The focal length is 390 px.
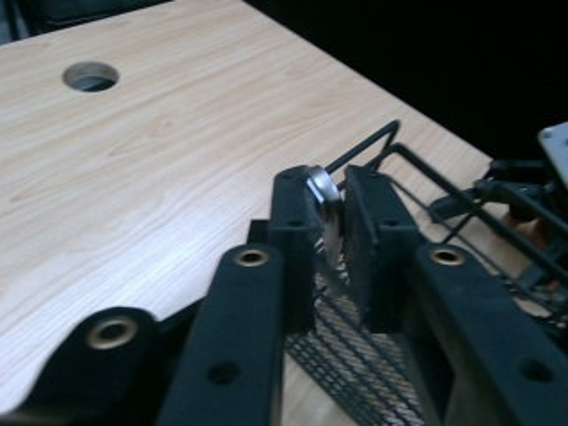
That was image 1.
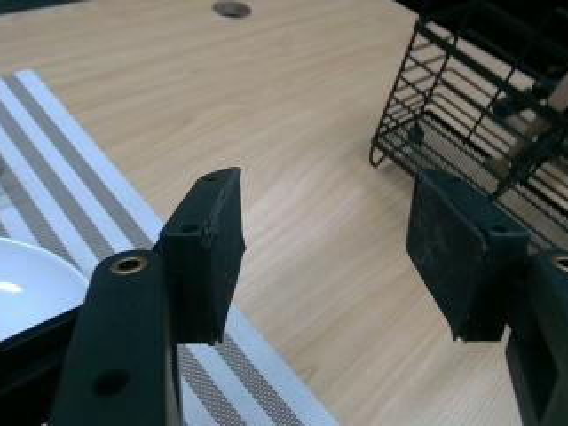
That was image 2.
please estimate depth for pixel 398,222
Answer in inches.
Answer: 11.9 inches
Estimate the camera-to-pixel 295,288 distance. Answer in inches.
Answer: 10.1 inches
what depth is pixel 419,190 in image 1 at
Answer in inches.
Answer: 14.4 inches
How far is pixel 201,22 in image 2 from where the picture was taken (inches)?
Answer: 18.2 inches
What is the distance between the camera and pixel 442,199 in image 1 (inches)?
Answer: 12.6 inches
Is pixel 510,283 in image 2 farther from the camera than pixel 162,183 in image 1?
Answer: No
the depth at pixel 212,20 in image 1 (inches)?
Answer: 18.9 inches
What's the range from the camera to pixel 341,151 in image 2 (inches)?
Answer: 13.7 inches
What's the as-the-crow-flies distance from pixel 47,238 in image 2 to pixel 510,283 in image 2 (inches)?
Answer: 10.7 inches
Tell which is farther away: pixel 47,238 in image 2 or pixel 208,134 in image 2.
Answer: Pixel 208,134 in image 2
